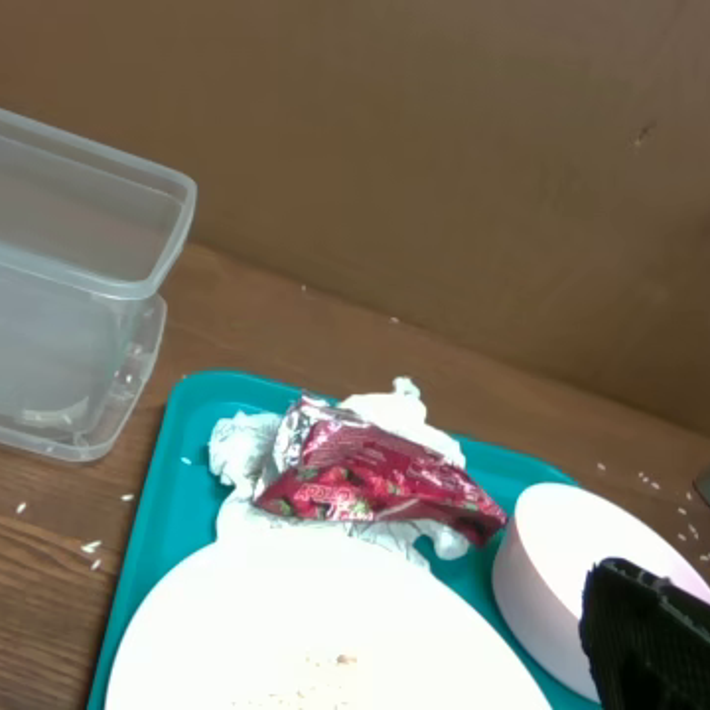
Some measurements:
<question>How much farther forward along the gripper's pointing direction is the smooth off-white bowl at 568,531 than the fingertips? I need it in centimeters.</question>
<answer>19.0 centimetres</answer>
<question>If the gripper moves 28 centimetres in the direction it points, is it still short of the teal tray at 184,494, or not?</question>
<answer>no</answer>
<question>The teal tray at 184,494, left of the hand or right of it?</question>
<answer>left</answer>
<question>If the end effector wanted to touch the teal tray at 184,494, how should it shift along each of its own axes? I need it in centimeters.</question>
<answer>left: 5.0 centimetres, down: 13.7 centimetres, forward: 19.6 centimetres</answer>
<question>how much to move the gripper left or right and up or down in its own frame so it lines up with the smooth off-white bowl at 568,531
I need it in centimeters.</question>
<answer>right: 15.1 centimetres, down: 15.7 centimetres</answer>
